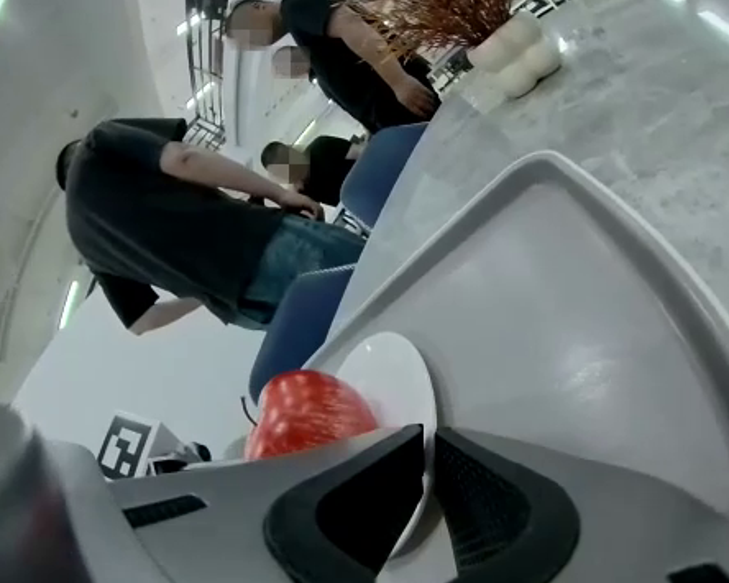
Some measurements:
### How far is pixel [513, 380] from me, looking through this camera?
roughly 9 cm

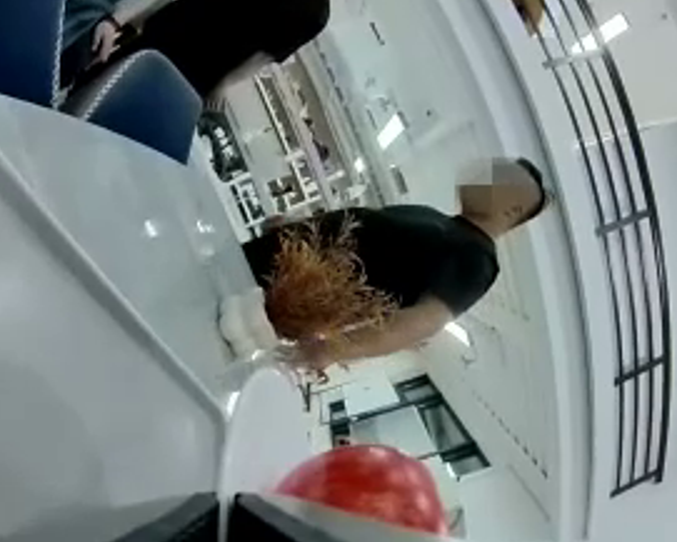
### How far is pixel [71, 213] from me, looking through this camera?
roughly 25 cm

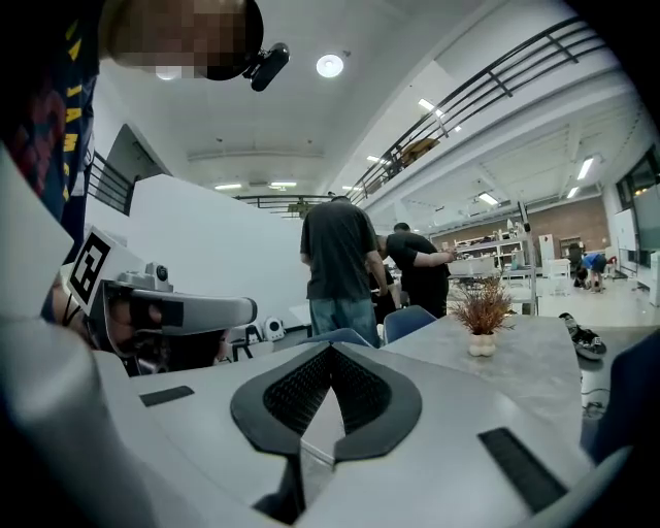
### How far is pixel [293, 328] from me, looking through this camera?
roughly 298 cm

